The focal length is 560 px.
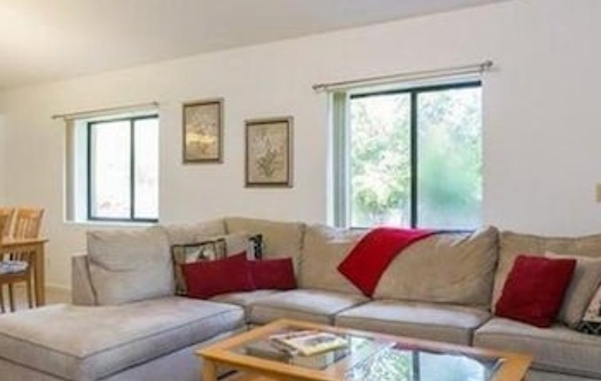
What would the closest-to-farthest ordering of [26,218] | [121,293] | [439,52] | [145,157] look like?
[121,293], [439,52], [26,218], [145,157]

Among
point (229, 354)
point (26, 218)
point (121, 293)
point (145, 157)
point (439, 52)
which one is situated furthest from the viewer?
point (145, 157)

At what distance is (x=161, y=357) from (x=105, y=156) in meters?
3.73

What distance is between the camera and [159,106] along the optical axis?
17.6ft

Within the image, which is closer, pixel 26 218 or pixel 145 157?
pixel 26 218

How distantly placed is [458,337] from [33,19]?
4.19 m

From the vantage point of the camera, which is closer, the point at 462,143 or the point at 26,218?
the point at 462,143

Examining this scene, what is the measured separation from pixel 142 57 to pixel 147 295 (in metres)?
2.67

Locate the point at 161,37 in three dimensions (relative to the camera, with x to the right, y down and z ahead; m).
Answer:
(-1.22, -1.34, 4.81)

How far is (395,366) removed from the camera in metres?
2.27

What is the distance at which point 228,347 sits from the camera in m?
2.42

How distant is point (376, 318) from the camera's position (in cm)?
318

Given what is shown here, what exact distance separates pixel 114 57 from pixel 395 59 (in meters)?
2.76

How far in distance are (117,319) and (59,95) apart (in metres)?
4.05

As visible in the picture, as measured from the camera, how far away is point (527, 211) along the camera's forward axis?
3.79 m

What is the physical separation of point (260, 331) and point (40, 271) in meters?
2.75

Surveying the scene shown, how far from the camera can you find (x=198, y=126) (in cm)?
510

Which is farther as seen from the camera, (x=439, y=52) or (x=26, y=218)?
(x=26, y=218)

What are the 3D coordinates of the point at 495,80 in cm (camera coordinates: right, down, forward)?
(128, -74, 386)

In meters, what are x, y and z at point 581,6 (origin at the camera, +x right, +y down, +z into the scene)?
(1.71, -1.13, 3.58)

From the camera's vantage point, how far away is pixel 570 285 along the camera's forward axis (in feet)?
9.79

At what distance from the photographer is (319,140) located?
451 cm

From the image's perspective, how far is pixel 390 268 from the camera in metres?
3.73
